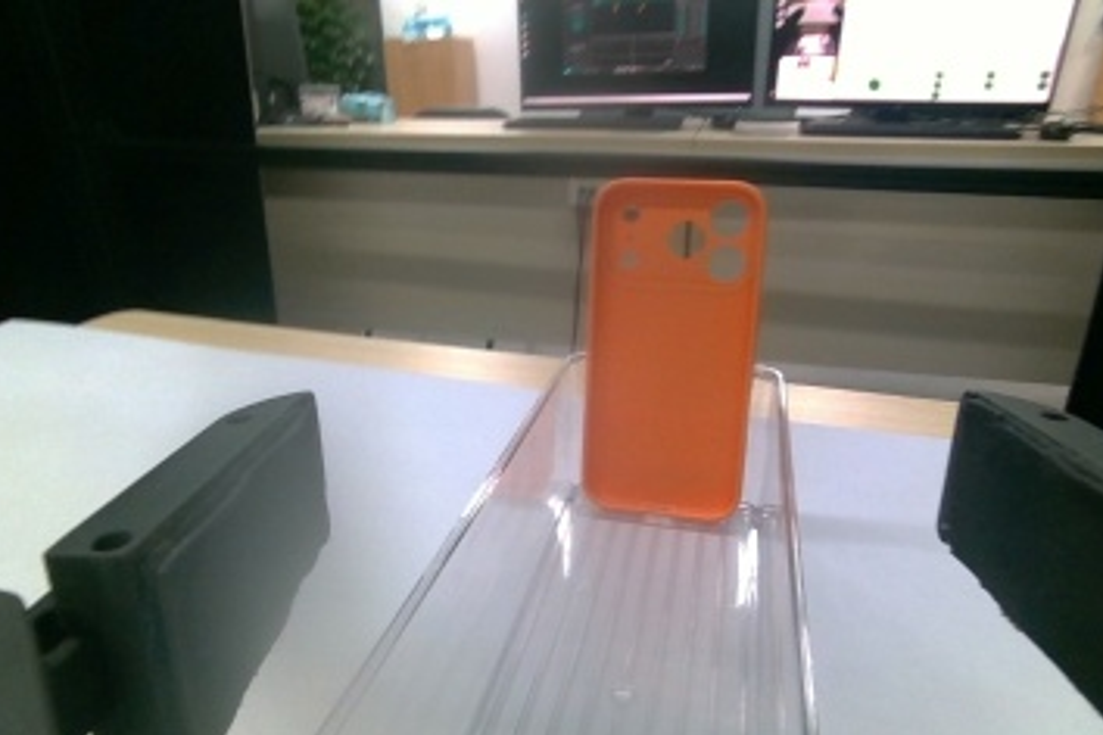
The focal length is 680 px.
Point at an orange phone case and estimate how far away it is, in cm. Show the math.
Pixel: (677, 228)
Edges: (666, 511), (681, 181)
Span in the image = sqrt((681 - 666)**2 + (511 - 181)**2) = 330 px
Real span ~ 15.0 cm
Depth = focal length * real span / span in the image = 680 * 15.0 / 330 = 30.9 cm
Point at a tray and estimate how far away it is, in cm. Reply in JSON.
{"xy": [599, 627], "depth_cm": 26.1}
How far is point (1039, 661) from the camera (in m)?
0.243
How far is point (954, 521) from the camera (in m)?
0.092
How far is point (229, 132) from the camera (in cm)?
127.6
